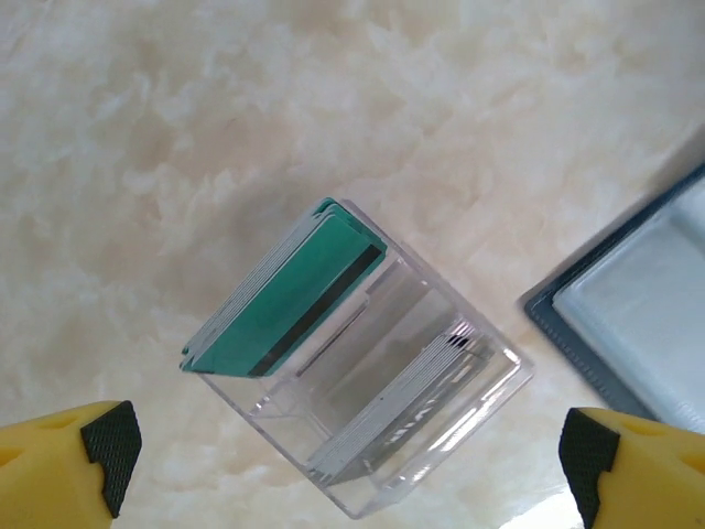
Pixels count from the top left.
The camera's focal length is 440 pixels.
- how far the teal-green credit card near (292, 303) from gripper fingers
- The teal-green credit card near (292, 303) is located 97mm from the end effector's fingertips.
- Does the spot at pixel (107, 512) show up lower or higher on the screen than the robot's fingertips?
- In the photo, the spot at pixel (107, 512) appears lower than the robot's fingertips.
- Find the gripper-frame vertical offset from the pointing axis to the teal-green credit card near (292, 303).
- The up/down offset of the teal-green credit card near (292, 303) from the tool axis, in gripper coordinates, is 23mm down.
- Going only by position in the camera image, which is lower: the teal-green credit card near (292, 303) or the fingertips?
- In the camera image, the fingertips appear lower than the teal-green credit card near (292, 303).
